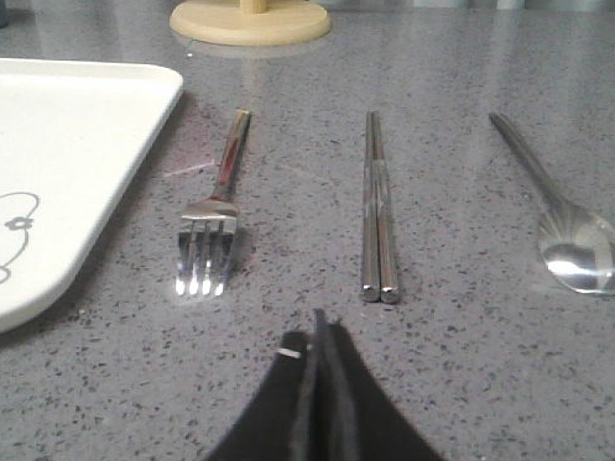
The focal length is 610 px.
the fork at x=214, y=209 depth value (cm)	25.7
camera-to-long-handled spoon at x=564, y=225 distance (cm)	28.4
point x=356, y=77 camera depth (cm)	45.8
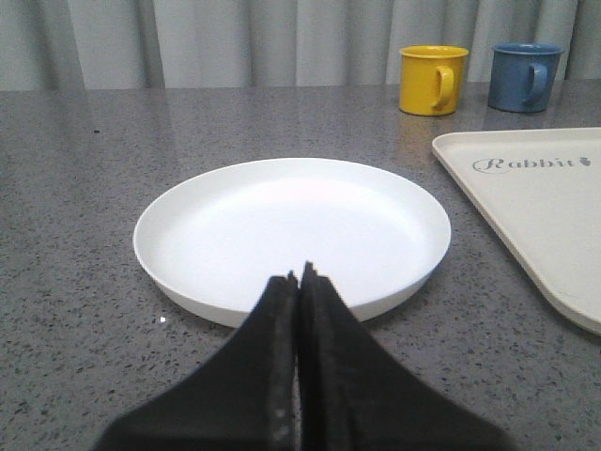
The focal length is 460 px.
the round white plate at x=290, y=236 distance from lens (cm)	29.8
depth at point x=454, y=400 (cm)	18.2
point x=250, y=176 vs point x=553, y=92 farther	point x=553, y=92
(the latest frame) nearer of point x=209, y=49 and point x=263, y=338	point x=263, y=338
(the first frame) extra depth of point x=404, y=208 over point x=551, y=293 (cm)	5.2
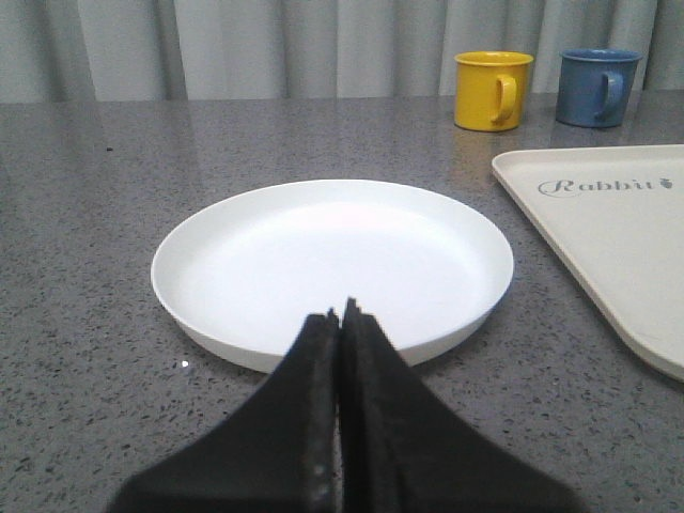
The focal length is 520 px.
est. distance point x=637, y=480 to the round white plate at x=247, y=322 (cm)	16.7
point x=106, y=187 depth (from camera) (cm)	42.5
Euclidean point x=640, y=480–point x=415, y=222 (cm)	19.3
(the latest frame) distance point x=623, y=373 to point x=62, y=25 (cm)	73.7
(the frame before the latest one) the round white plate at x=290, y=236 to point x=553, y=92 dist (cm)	52.0
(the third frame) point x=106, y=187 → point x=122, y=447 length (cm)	28.5
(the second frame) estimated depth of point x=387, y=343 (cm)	21.0
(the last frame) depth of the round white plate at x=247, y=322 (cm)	25.2
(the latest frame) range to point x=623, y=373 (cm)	21.6
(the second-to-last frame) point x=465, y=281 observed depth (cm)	25.1
